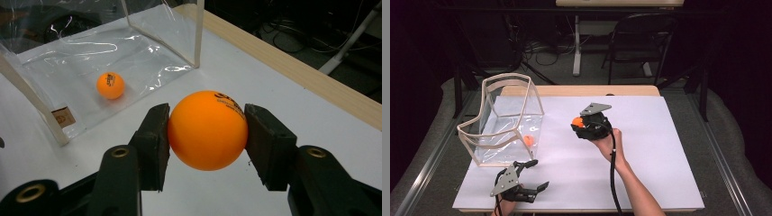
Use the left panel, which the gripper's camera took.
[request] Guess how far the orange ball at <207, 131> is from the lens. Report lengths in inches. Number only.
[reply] 3.0
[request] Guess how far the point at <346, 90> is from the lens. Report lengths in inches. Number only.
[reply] 14.8
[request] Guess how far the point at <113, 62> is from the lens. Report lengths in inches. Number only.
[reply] 14.1
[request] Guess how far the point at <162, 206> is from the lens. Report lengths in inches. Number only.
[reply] 8.5
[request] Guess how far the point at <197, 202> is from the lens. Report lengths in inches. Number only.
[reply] 8.7
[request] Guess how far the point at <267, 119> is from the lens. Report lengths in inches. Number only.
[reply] 3.1
